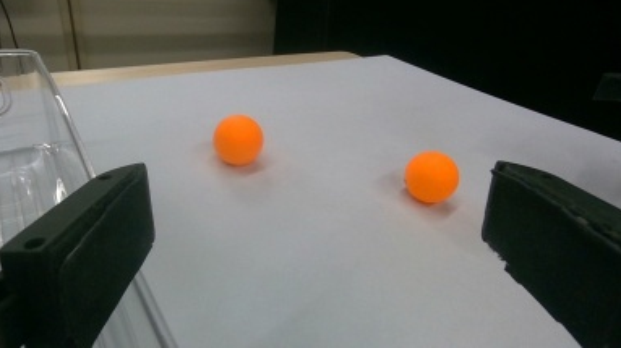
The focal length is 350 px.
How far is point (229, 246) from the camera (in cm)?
21.0
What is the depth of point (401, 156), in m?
0.342
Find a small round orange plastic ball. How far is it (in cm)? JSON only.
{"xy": [432, 174], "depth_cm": 25.7}
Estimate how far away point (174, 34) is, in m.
1.529
